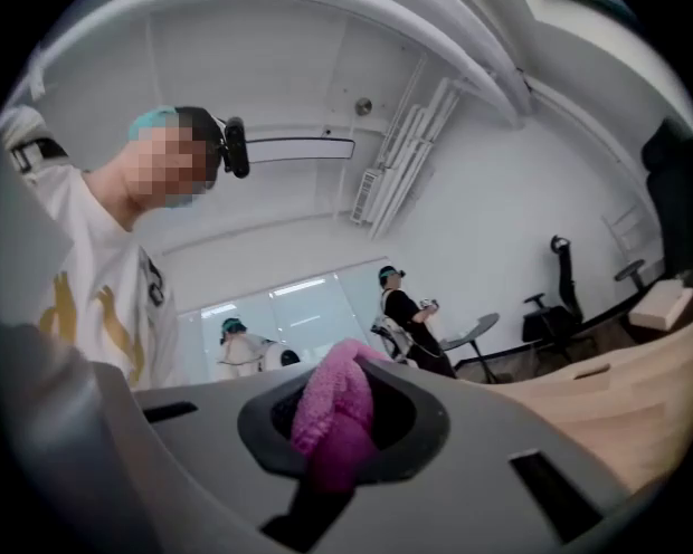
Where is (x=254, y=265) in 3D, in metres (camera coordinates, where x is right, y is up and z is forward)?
(-1.433, 0.178, 2.434)

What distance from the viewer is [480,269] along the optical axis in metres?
1.72

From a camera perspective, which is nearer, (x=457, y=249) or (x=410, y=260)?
(x=457, y=249)

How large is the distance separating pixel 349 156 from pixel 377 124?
695 millimetres

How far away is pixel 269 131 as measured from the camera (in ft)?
4.56

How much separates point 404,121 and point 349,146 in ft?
3.03

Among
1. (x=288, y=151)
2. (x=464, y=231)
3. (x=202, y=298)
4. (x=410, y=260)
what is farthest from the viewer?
(x=410, y=260)

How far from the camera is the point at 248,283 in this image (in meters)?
2.30

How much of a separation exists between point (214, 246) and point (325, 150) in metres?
2.38

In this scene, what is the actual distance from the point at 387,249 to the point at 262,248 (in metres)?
2.19

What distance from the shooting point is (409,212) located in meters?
2.56

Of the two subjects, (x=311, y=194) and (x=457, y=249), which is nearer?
(x=457, y=249)

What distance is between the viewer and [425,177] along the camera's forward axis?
2.08m

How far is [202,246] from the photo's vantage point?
2.37 metres

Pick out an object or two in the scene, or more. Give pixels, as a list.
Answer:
- purple cloth (339, 430)

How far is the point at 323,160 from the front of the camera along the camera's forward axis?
2.03m

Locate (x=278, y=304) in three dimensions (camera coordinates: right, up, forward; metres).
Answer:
(-0.953, -0.388, 2.275)

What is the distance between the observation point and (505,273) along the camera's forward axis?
143.1 cm
